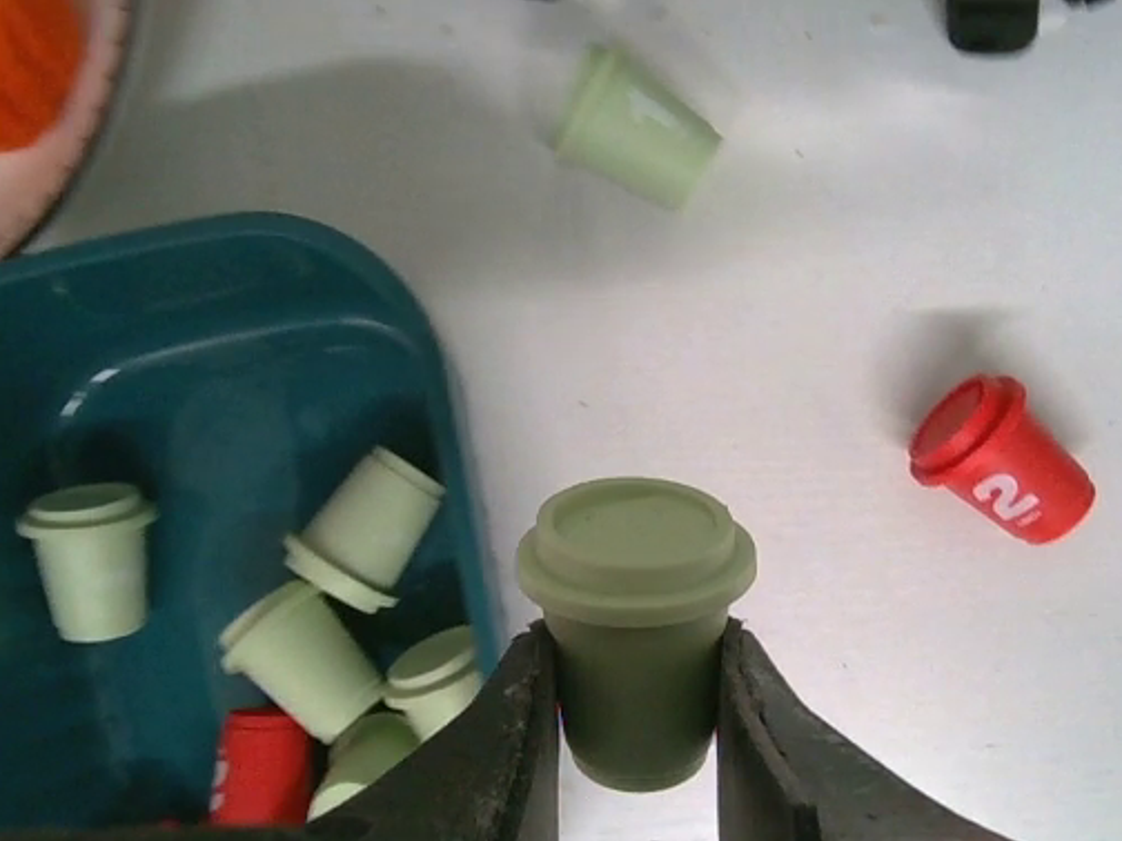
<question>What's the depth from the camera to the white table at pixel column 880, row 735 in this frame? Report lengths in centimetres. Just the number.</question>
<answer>26.3</answer>
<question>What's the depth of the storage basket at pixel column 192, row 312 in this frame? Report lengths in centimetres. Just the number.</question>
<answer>25.8</answer>
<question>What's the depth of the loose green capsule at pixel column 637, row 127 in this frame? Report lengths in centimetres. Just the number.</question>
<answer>22.9</answer>
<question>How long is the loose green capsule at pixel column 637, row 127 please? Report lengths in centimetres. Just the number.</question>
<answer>4.2</answer>
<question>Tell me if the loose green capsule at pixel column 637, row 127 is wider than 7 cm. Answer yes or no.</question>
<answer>no</answer>
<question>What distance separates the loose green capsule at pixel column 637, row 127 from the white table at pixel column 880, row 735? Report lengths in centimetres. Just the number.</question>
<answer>18.8</answer>
